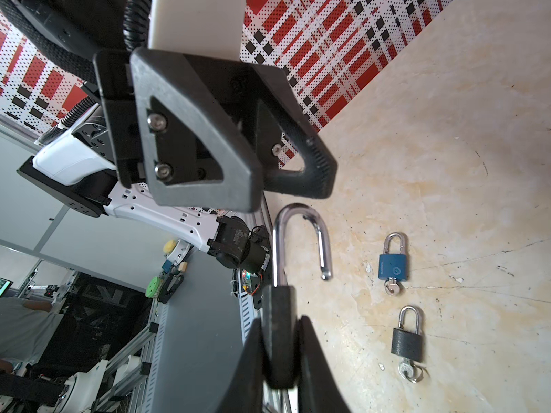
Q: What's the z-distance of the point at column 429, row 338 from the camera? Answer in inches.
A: Somewhere near 11.2 inches.
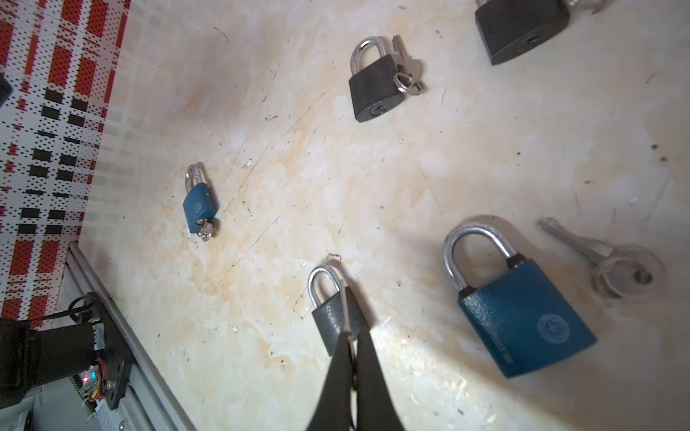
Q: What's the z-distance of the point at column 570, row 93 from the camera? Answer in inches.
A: Somewhere near 4.3 inches.
